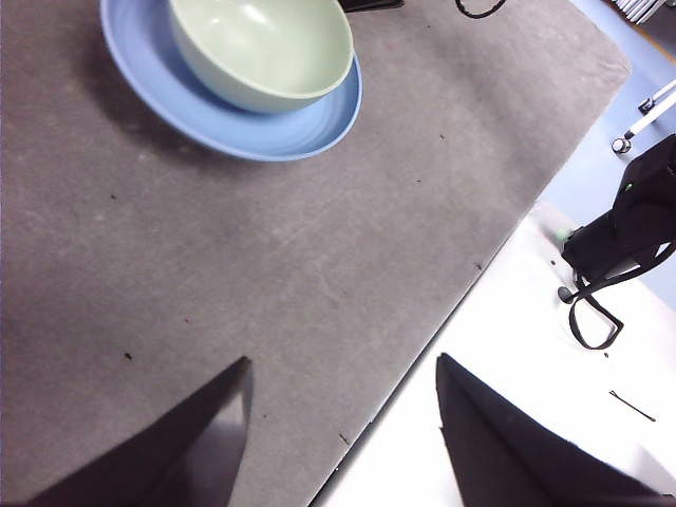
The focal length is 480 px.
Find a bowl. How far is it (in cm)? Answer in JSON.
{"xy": [268, 55], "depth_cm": 45.8}
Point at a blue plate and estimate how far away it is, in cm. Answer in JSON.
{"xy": [137, 29], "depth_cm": 38.7}
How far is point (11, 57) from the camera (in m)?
0.376
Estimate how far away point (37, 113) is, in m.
0.363
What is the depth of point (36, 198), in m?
0.334
